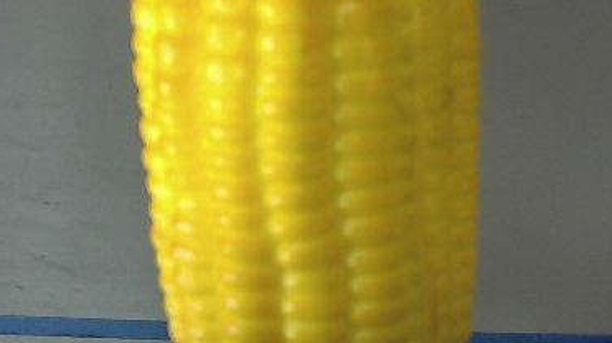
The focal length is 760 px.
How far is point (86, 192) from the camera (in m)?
0.369
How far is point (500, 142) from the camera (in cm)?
37.9
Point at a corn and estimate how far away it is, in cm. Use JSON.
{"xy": [306, 38], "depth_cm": 9.2}
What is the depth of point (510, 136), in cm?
37.9
